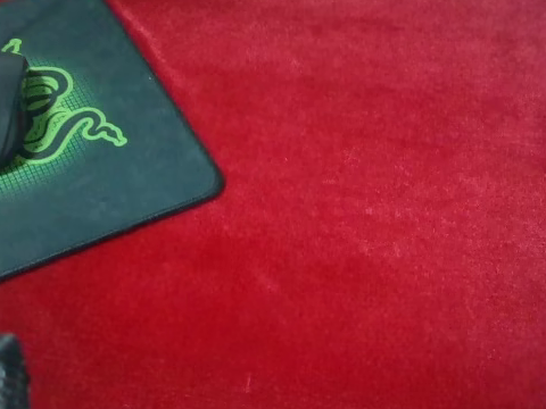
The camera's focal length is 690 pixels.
### Guess how far the spot at x=258, y=178 is from the lens. In centimetres, please.
47.8 cm.

### farther from camera: the spot at x=166, y=399 or the spot at x=224, y=211?
The spot at x=224, y=211.

### Give the depth of the spot at x=523, y=173 relative to the camera. In centimetres, please.
48.8 cm.

### Going by depth from the camera, is the spot at x=5, y=330 the nearer one relative to the spot at x=125, y=71? Answer yes or no.
Yes.

